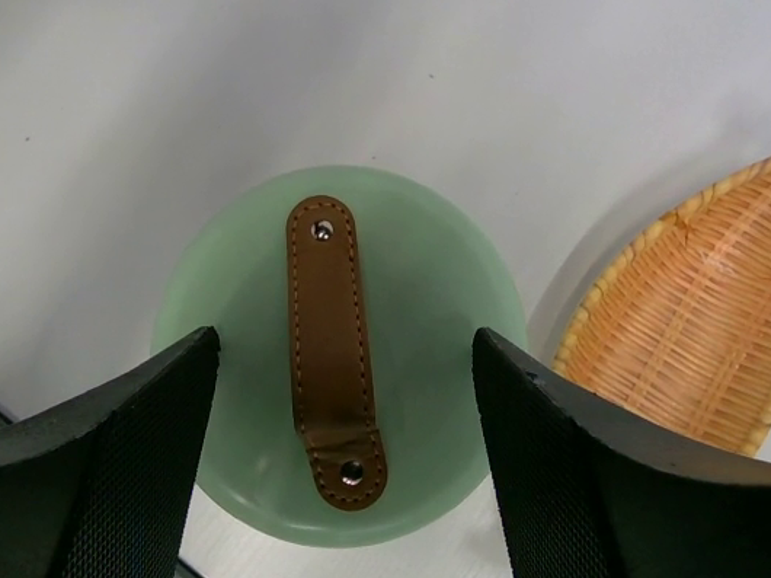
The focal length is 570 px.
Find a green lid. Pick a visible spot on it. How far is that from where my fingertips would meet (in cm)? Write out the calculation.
Where the fingertips would meet: pixel (341, 338), depth ~ 14.9 cm
Green lid: pixel (429, 438), depth ~ 16.0 cm
Ahead = object depth - fingertip depth = 16.0 - 14.9 = 1.1 cm
Right of the fingertips ~ 2.4 cm
Down from the fingertips ~ 3.0 cm
Distance = sqrt(ahead**2 + right**2 + down**2) = sqrt(1.1**2 + 2.4**2 + 3.0**2) = 4.0 cm
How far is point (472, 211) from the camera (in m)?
0.326
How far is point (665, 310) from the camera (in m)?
0.307
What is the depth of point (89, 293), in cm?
32.8
